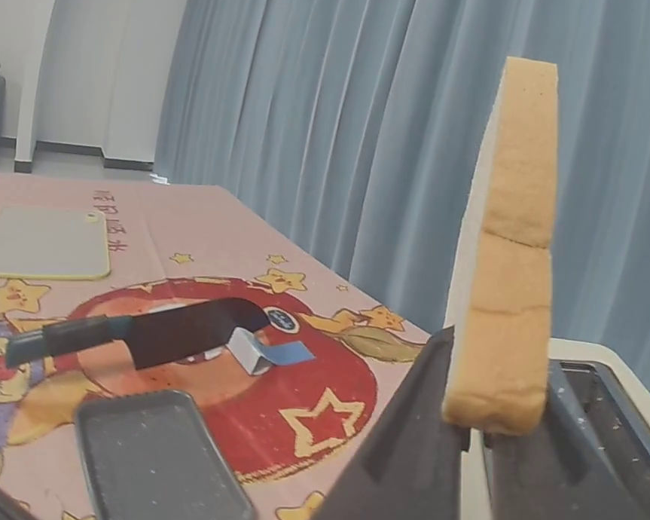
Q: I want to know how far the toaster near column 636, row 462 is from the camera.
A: Looks like 14.9 cm.
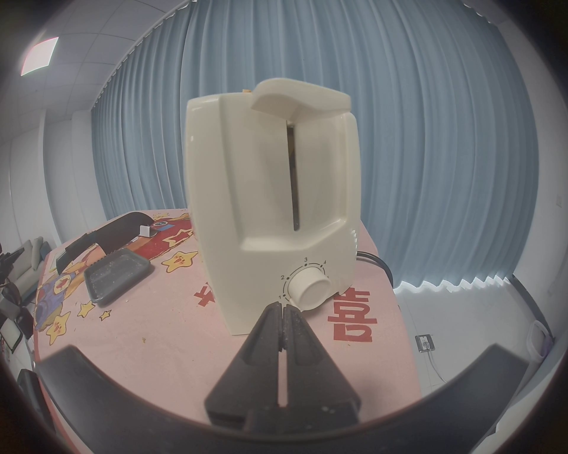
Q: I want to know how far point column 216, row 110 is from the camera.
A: Looks like 5.8 cm.
